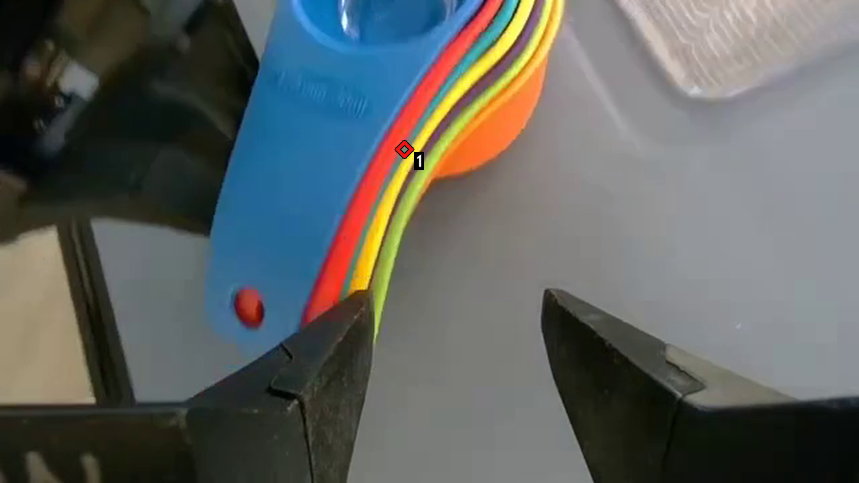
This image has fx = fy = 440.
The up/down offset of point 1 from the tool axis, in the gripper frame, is 4.1 cm up.
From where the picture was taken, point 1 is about 9.9 cm away.
